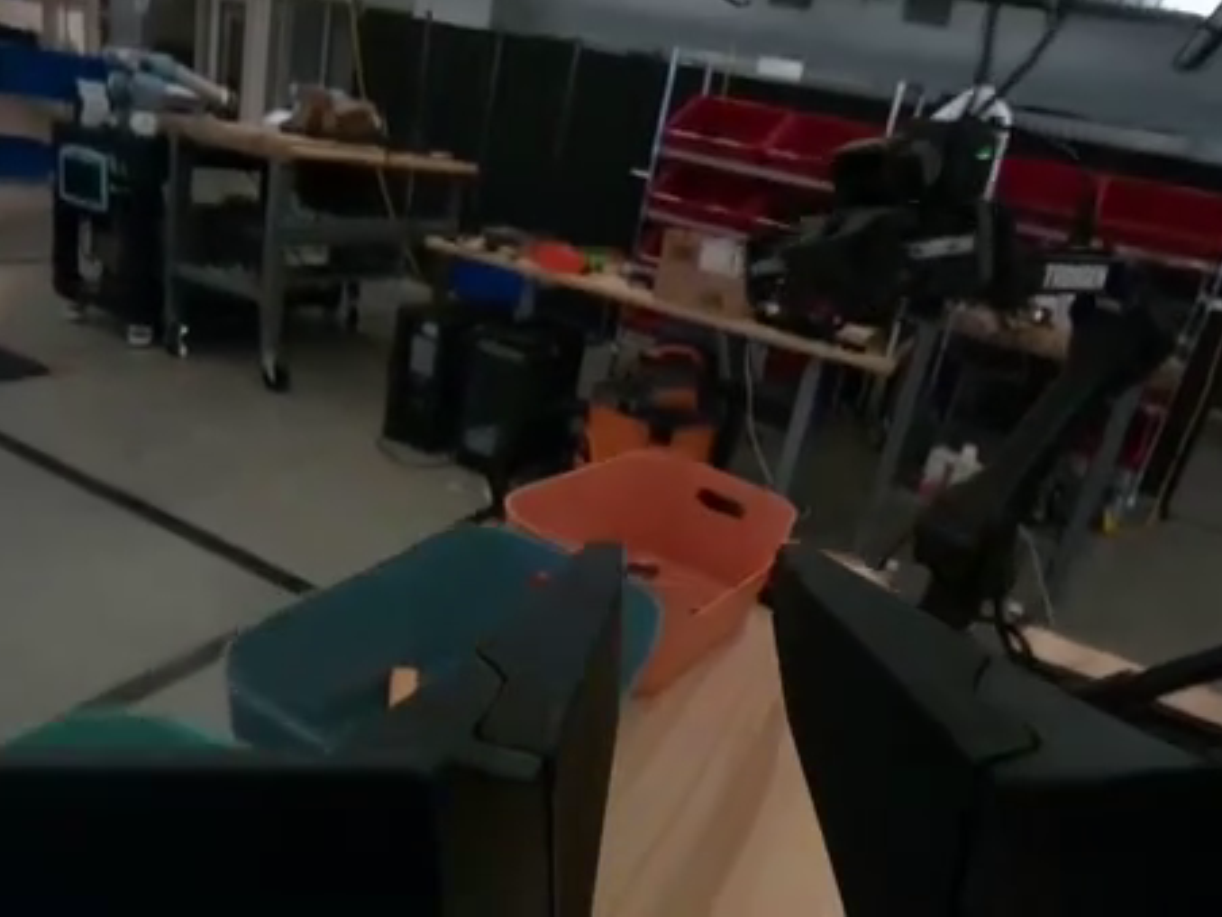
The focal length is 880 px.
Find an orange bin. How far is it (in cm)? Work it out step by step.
Position in the image: (701, 526)
Opposite edges: (612, 461), (739, 629)
Apparent size = √((739 − 612)² + (629 − 461)²) = 211 px
Actual size ≈ 21.0 cm
Depth = focal length × actual size ÷ apparent size = 880 × 21.0 ÷ 211 = 87.6 cm
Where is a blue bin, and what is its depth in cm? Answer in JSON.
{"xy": [406, 615], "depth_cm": 61.8}
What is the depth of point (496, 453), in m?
3.233
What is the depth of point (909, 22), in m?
4.949
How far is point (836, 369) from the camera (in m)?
3.100
